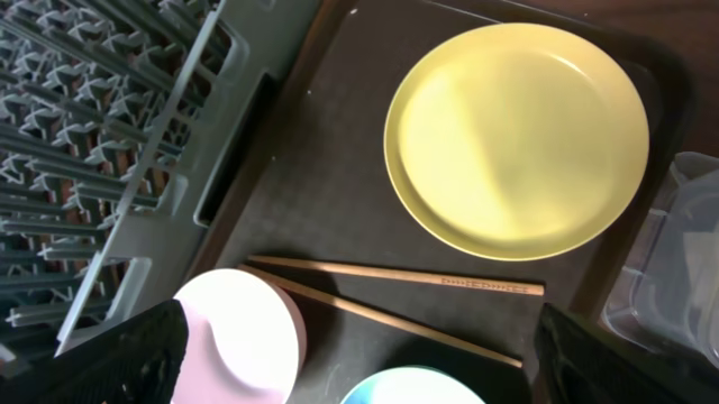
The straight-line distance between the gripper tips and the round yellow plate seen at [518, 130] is 0.252 metres.
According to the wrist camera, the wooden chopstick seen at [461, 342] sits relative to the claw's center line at 0.141 metres down.
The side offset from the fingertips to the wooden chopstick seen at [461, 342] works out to 0.079 metres right.
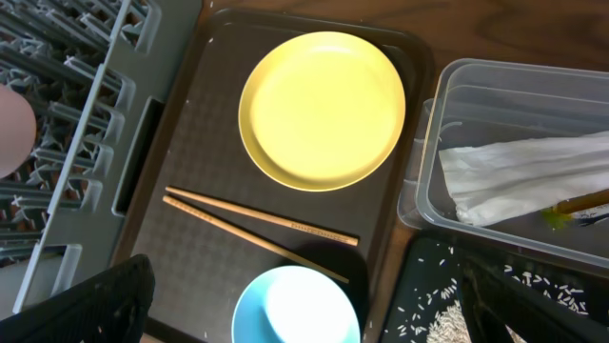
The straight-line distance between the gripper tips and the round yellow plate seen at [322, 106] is 0.289 metres.
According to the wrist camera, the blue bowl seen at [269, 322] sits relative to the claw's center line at 0.211 metres down.
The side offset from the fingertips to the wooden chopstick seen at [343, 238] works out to 0.044 metres right.
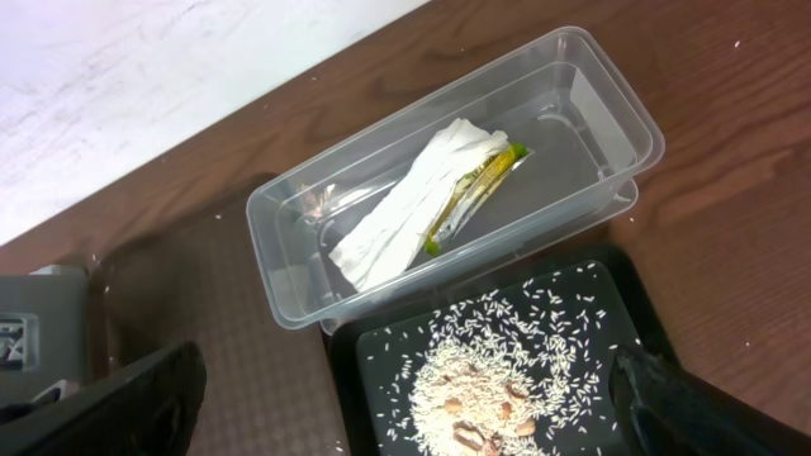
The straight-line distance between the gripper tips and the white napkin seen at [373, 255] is 0.314 metres.
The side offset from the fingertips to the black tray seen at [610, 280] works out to 0.180 metres right.
